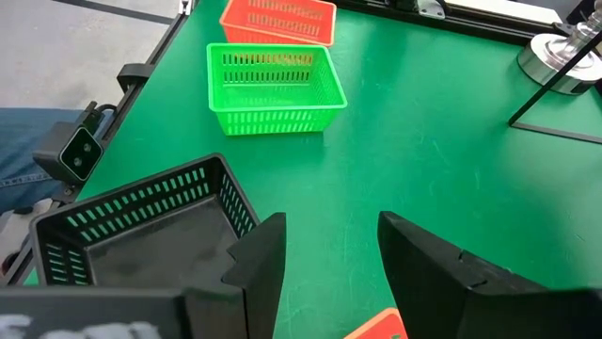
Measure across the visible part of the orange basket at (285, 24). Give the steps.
Physical span ≈ 16.3 cm
Opposite edges: (220, 19), (333, 24)
Span in the image = √((333 − 220)² + (24 − 19)²) = 113 px
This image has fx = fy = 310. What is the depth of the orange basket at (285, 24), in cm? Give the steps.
Depth = focal length × physical span ÷ span in the image = 310 × 16.3 ÷ 113 = 44.7 cm
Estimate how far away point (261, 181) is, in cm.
33.8
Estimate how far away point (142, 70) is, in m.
0.407
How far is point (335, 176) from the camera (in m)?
0.355
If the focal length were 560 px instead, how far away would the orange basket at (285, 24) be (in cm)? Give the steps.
Depth = focal length × physical span ÷ span in the image = 560 × 16.3 ÷ 113 = 80.8 cm
